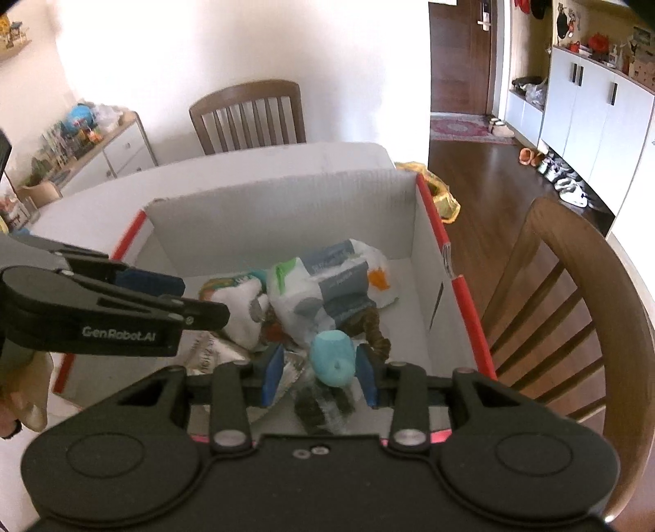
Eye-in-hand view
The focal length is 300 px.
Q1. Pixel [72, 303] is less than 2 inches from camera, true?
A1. no

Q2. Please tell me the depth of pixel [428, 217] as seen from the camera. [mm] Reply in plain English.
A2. Relative to the camera, pixel [428, 217] sits at a depth of 219 millimetres.

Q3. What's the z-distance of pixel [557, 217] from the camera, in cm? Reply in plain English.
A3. The range from the camera to pixel [557, 217] is 33.7 centimetres.

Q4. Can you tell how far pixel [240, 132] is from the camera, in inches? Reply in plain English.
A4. Pixel [240, 132] sits 44.7 inches from the camera.

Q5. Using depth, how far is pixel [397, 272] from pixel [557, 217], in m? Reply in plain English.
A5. The straight-line distance between pixel [397, 272] and pixel [557, 217] is 0.276 metres.

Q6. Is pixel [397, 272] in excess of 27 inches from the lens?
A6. no

